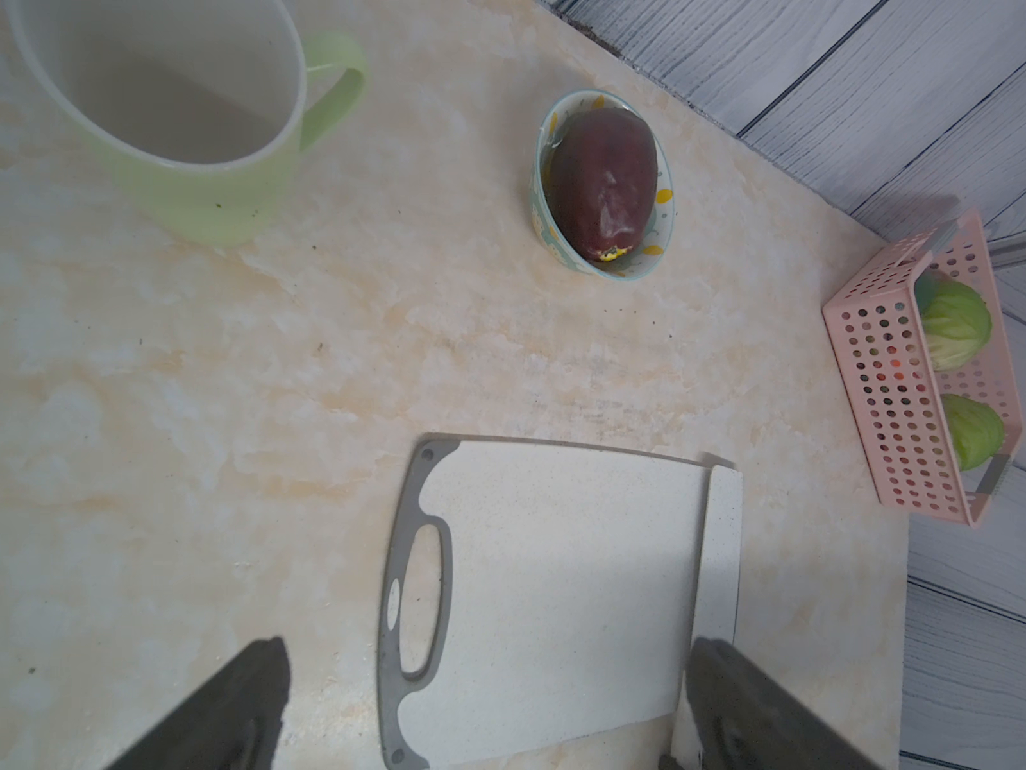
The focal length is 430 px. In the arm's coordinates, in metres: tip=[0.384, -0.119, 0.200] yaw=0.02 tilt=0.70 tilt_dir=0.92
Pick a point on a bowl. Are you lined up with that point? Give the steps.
Bowl: at (637, 265)
Spot straight below the gripper: (330, 508)
Error right in the image ≈ 0.202 m
Error up in the image ≈ 0.153 m
Image right, in the arm's axes = (cos(yaw), sin(yaw)) = (cos(0.02), sin(0.02)) = (1.000, 0.020)
Image up, in the arm's axes = (-sin(yaw), cos(yaw)) = (-0.020, 1.000)
Move = error right × image right + error up × image up = 0.202 × (1.000, 0.020) + 0.153 × (-0.020, 1.000) = (0.199, 0.157) m
New position = tip + move = (0.384, -0.119) + (0.199, 0.157) = (0.583, 0.038) m
Length of the move = √(0.199² + 0.157²) = 0.253 m
Lined up (within 0.02 m)? 0.253 ≥ 0.02, so no
